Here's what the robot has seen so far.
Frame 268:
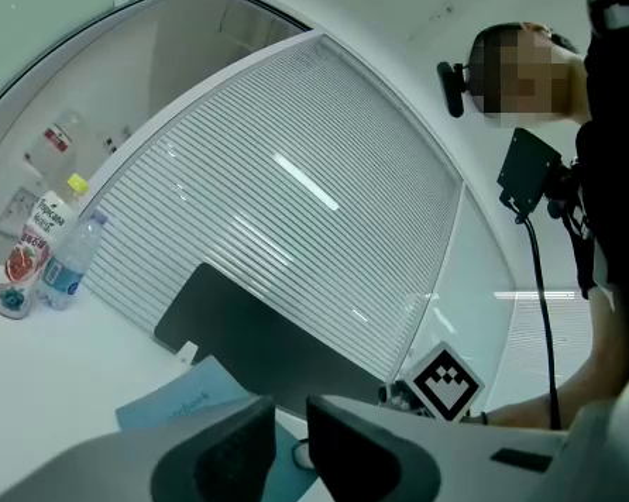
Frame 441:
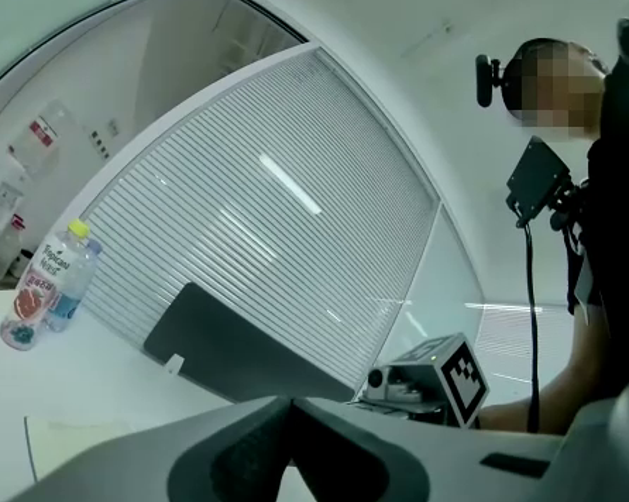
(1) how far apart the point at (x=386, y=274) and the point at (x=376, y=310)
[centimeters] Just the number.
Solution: 19.4
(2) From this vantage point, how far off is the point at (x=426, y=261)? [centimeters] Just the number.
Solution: 125.5
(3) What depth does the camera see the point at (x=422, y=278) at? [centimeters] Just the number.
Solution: 120.7
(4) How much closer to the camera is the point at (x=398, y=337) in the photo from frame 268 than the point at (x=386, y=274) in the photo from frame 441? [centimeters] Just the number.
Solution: 20.8
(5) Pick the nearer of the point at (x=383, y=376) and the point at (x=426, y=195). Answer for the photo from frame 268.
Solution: point at (x=383, y=376)
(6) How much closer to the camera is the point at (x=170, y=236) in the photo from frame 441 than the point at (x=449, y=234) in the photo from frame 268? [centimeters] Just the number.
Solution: 55.7
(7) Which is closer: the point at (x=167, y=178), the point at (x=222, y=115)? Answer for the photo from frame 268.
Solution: point at (x=167, y=178)
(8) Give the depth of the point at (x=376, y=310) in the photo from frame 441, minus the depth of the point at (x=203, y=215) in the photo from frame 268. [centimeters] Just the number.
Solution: 38.0
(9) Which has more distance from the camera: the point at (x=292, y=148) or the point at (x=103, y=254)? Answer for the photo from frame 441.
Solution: point at (x=292, y=148)
